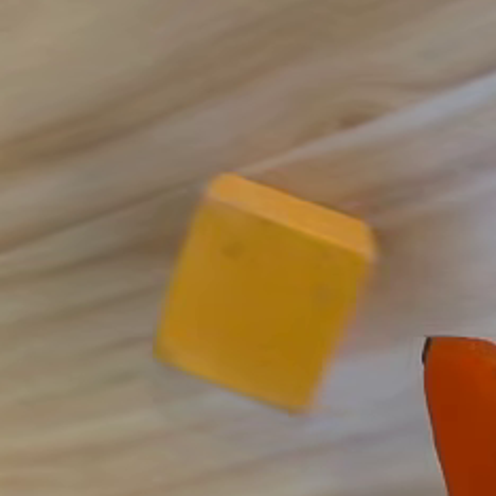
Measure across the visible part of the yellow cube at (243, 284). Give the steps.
Actual size: about 3.8 cm
Opposite edges: (177, 259), (345, 324)
Apparent size = sqrt((345 - 177)^2 + (324 - 259)^2) = 180 px
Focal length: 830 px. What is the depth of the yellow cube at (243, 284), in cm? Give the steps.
Depth = focal length * actual size / apparent size = 830 * 3.8 / 180 = 17.5 cm
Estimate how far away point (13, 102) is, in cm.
21.8
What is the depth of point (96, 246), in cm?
22.5
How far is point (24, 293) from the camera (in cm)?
23.3
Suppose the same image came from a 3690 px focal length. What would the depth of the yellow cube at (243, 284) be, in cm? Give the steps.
Depth = focal length * actual size / apparent size = 3690 * 3.8 / 180 = 77.9 cm
